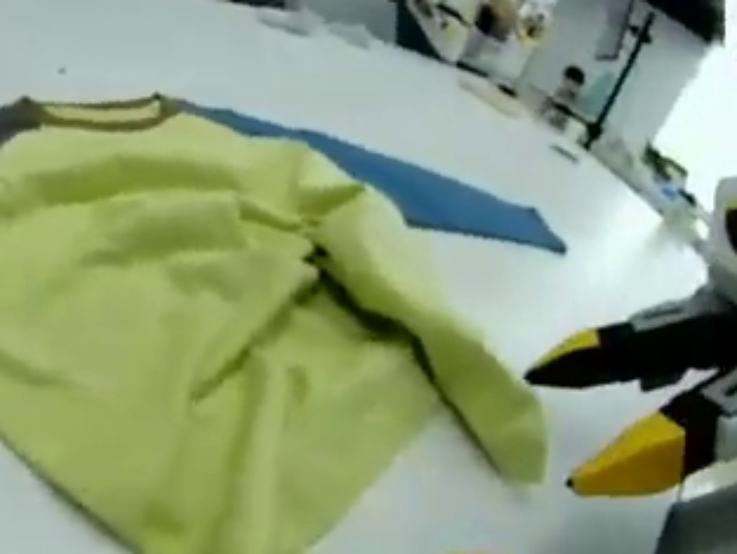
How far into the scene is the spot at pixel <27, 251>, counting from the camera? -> 19.4 centimetres
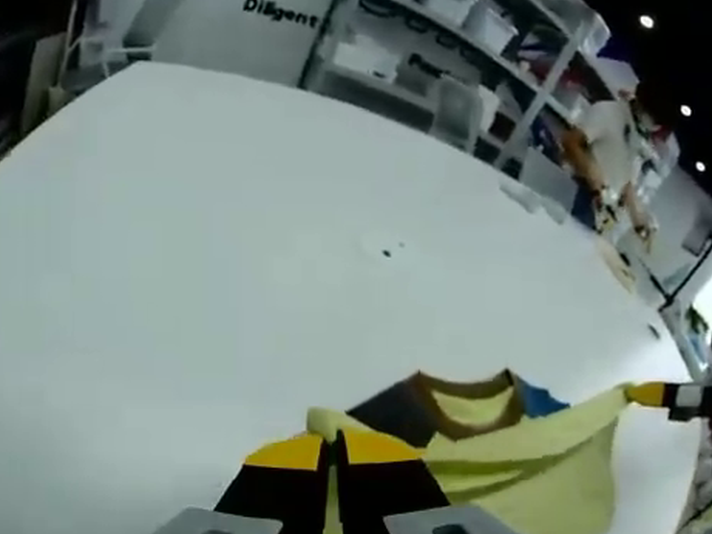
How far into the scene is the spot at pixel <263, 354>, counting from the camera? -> 21.0 centimetres
